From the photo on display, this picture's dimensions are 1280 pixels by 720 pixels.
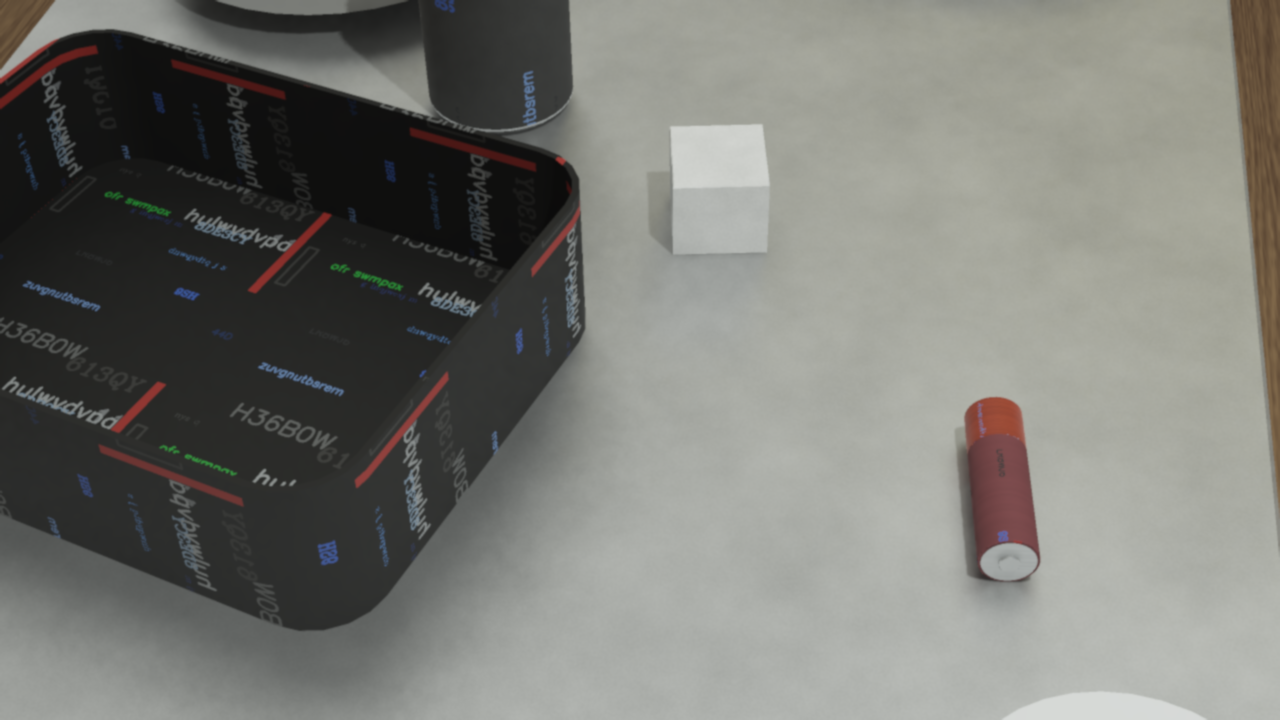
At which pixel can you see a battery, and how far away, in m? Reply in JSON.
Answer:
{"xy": [1001, 490], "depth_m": 0.624}

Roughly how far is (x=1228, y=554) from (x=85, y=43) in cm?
49.6

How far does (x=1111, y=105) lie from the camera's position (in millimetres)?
826

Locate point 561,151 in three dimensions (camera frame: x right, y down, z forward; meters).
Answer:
(-0.035, -0.092, 0.807)

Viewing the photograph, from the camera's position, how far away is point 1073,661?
23.45 inches

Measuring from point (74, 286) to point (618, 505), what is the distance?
0.828 ft

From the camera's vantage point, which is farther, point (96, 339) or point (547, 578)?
point (96, 339)

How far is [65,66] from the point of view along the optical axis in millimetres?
762

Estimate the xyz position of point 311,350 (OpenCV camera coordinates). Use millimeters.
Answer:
(-128, -4, 708)

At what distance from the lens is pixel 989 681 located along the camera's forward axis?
0.590 meters

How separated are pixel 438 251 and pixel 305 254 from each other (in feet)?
0.180

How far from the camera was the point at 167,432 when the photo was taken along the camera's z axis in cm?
67.6

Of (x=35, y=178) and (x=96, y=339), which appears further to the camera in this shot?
(x=35, y=178)

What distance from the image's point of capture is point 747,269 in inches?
29.33

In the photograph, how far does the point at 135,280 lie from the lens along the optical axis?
0.741m

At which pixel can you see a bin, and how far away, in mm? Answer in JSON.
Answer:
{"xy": [263, 319], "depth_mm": 722}

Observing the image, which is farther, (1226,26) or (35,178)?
(1226,26)

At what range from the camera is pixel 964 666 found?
59.5 cm

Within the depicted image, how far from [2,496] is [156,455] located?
0.098 m
